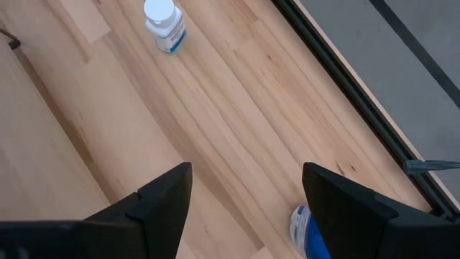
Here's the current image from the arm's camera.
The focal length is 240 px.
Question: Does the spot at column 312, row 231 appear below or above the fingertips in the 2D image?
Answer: Below.

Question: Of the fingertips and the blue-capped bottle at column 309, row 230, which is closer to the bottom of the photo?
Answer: The blue-capped bottle at column 309, row 230.

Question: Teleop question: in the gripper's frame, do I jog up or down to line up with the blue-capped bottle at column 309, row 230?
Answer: Down.

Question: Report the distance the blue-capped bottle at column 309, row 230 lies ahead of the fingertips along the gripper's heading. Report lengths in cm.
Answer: 12.8 cm.

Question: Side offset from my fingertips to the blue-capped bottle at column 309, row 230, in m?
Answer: Right: 0.088 m.

